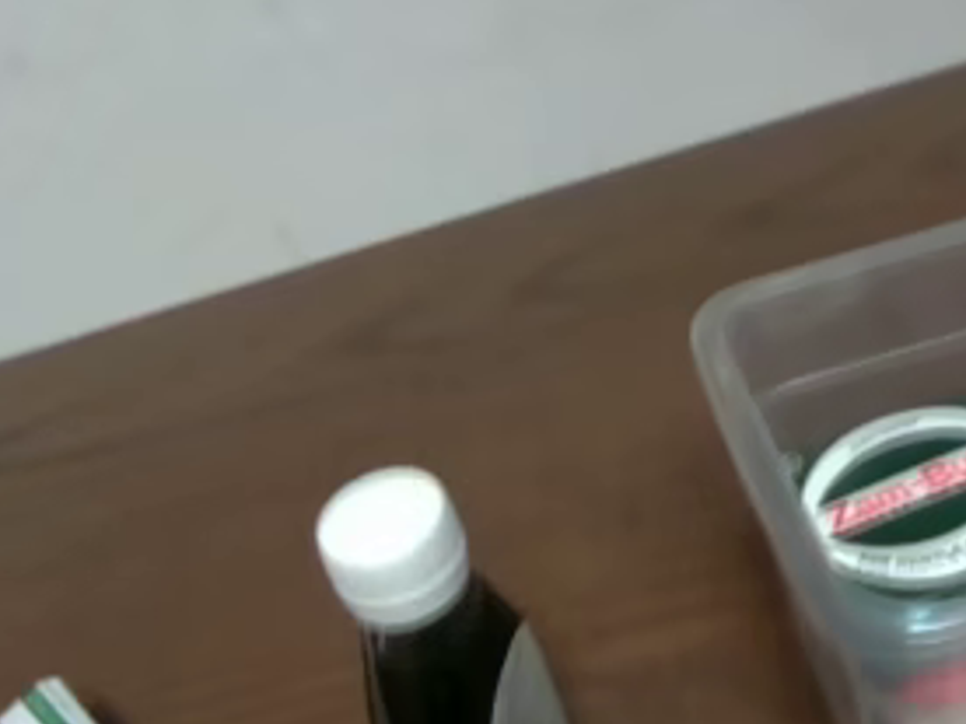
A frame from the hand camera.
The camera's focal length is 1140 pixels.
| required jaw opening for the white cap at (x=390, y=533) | 2.9 centimeters |
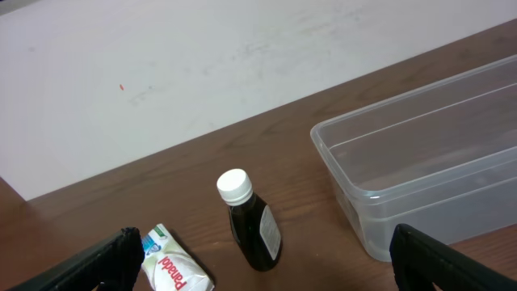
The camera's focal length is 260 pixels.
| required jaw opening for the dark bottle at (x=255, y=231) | 4.4 centimeters |
